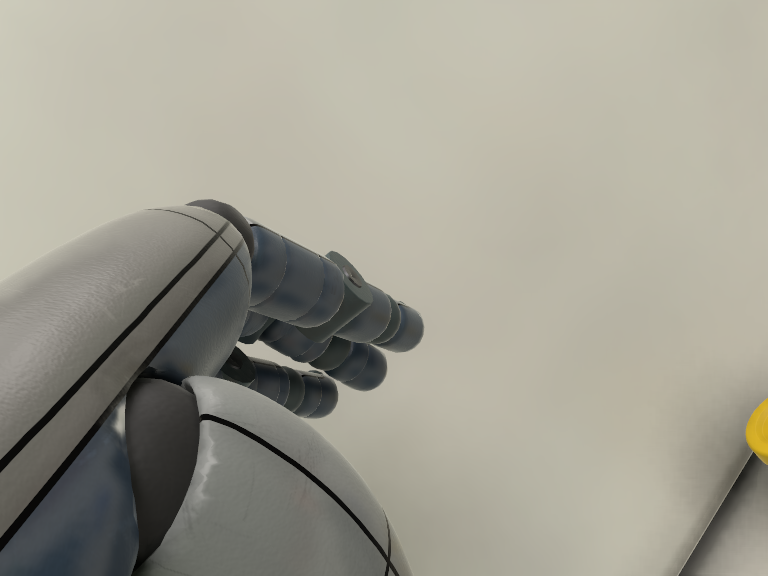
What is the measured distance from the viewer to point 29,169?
25.2 centimetres

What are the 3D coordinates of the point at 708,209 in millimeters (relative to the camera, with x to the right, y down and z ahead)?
(157, -38, 355)

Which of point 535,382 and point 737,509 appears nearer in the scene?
point 535,382

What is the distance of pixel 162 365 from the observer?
88 millimetres

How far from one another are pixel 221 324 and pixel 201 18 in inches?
8.19

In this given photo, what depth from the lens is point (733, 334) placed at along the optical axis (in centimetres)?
35.3

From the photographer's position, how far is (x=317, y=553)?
3.25 inches

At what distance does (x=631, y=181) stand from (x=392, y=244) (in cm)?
12.4

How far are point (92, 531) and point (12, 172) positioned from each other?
0.22 metres

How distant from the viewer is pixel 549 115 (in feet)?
1.08

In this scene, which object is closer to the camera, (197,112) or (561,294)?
(197,112)

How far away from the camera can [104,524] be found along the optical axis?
6.8 centimetres

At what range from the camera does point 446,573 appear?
29.0 cm

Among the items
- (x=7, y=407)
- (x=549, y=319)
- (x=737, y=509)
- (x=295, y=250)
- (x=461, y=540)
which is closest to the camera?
(x=7, y=407)

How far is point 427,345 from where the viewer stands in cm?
29.7

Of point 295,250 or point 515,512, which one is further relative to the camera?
point 515,512

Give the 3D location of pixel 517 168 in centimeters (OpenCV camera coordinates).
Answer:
(5.8, -5.2, 32.0)

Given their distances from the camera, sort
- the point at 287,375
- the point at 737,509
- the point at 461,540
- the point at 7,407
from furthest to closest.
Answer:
the point at 737,509
the point at 461,540
the point at 287,375
the point at 7,407

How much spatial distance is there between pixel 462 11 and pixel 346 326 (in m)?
0.20

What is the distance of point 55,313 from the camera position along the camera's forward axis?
81 mm

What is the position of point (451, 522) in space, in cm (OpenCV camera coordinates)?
(2.7, 9.4, 29.3)

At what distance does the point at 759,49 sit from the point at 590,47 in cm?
10.5

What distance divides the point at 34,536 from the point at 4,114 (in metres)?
0.23
